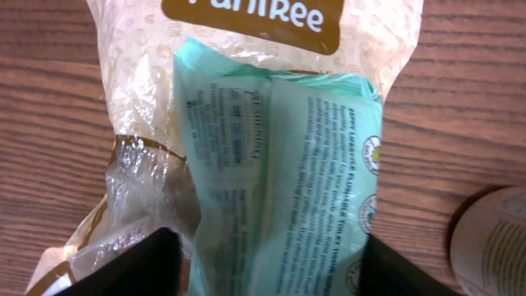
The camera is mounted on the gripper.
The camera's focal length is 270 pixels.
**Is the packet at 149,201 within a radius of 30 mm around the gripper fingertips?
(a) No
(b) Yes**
a

